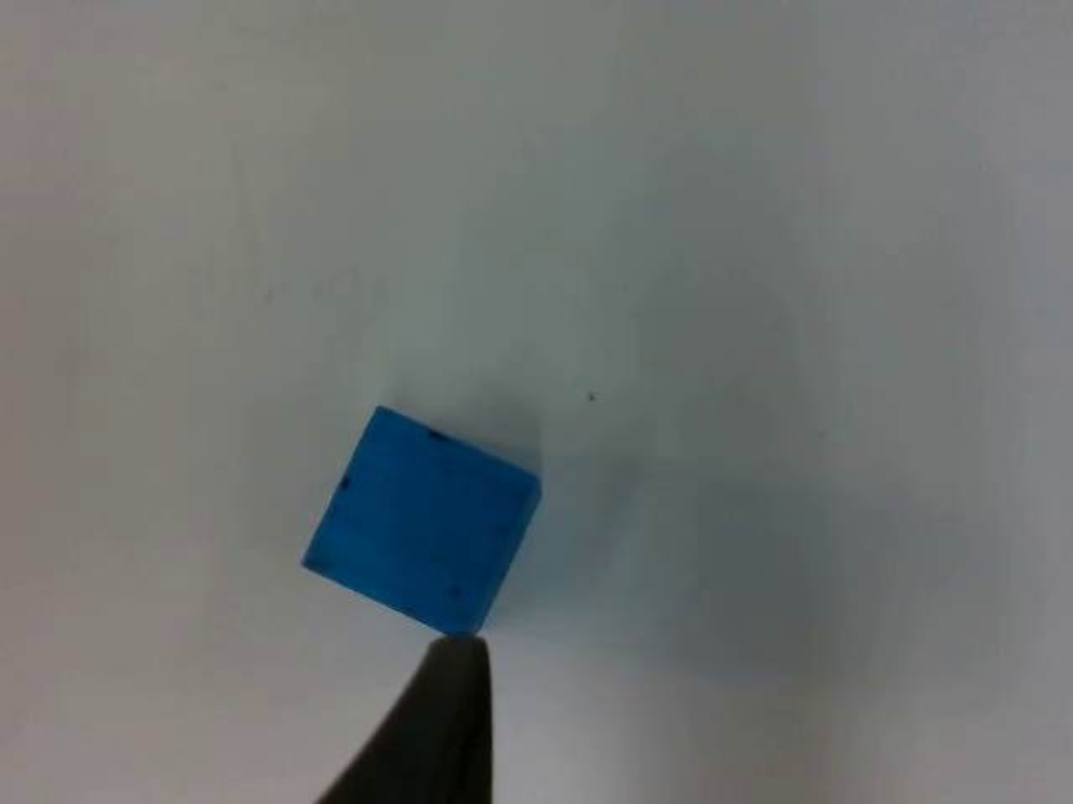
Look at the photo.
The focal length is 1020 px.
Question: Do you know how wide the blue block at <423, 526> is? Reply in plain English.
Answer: That'd be about 0.052 m.

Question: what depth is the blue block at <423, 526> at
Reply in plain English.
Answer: Close to 0.280 m.

